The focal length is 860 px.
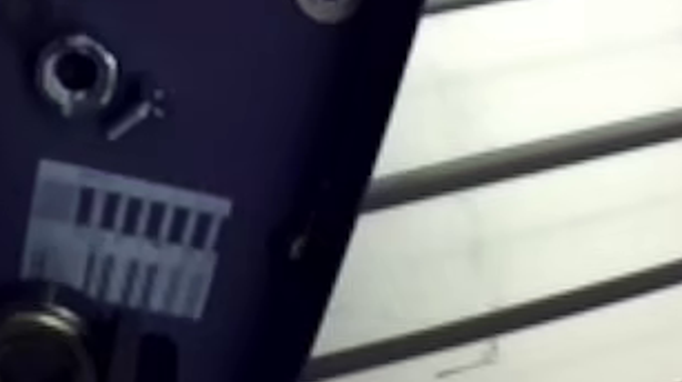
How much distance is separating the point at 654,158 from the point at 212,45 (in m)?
0.136

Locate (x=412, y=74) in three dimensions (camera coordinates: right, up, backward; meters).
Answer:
(0.019, 0.030, -0.222)

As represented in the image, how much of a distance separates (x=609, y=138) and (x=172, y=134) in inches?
5.02

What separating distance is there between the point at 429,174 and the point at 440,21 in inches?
1.71

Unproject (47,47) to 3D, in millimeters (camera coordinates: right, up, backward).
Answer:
(-66, 33, -184)

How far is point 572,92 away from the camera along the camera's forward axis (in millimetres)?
233

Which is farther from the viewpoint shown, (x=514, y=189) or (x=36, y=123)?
(x=514, y=189)

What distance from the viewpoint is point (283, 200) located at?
220 mm

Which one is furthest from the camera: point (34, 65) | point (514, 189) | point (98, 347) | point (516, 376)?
point (516, 376)

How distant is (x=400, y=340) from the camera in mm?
255

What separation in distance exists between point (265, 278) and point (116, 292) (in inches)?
1.57

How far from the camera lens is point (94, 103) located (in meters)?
0.190

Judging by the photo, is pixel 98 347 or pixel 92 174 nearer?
pixel 98 347

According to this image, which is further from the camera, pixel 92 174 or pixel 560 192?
pixel 560 192

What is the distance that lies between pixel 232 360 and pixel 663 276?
0.142m

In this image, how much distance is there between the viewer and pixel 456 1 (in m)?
0.222

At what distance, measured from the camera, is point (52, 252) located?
0.212 m

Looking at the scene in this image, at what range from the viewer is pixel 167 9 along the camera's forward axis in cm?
19.8

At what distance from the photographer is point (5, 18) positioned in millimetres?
189

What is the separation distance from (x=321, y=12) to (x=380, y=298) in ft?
0.280

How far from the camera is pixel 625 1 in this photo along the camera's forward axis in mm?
227

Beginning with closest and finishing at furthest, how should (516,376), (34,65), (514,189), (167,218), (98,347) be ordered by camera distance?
(98,347) → (34,65) → (167,218) → (514,189) → (516,376)

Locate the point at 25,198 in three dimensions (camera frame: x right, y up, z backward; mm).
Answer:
(-80, -1, -206)
